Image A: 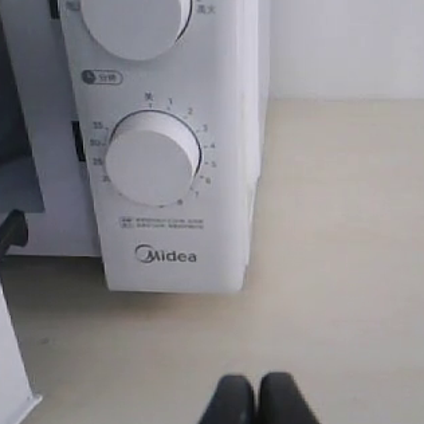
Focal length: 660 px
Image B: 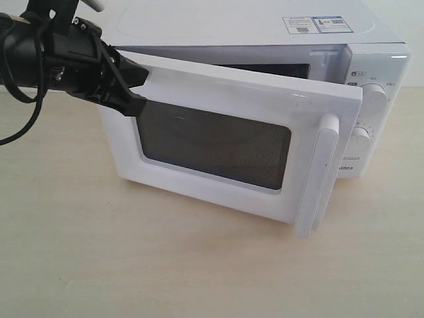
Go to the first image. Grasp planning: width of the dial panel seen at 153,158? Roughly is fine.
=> The dial panel seen at 153,158: about 4 centimetres.
